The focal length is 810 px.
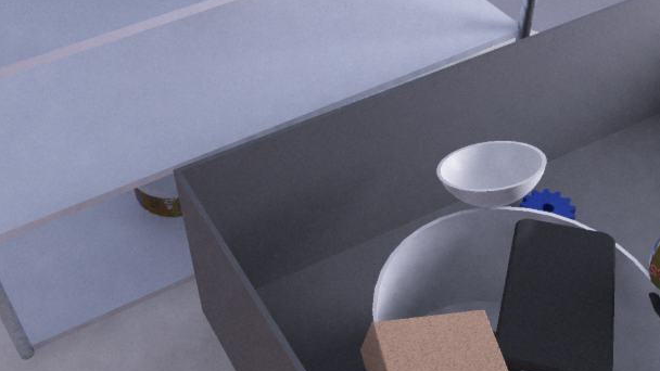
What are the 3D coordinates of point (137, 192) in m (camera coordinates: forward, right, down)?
(0.765, -0.183, 0.007)

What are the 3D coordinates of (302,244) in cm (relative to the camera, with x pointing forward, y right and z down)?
(70.7, -2.4, 5.2)

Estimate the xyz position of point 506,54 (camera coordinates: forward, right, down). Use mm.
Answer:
(684, 146, -109)

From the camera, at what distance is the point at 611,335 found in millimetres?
513

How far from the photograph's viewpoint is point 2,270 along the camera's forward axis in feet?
2.38

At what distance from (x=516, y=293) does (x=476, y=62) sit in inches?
8.48

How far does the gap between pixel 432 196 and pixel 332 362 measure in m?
0.19

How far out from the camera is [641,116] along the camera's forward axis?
33.87 inches

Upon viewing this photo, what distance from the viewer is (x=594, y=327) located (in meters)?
0.52

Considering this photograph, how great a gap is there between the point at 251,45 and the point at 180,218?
0.18 m

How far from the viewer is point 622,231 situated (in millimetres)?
758

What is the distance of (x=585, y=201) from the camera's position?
786 millimetres

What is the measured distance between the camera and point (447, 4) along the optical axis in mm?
783

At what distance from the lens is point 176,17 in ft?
1.80

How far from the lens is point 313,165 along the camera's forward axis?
0.65 m
